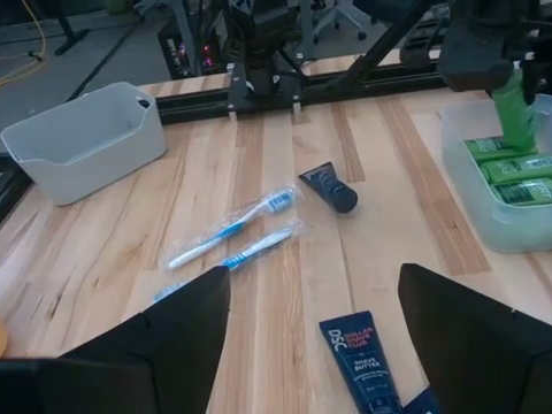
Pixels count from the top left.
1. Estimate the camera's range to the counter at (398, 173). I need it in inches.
The camera is 18.2 in from the counter at (398, 173).
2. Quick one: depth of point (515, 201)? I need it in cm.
It's about 36.3 cm away.
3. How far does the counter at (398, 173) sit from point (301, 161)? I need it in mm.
Best guess: 128 mm.
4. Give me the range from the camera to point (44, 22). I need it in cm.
About 443.2 cm from the camera.
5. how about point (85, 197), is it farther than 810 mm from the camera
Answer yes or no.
No
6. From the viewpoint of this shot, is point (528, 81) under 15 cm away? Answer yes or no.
No
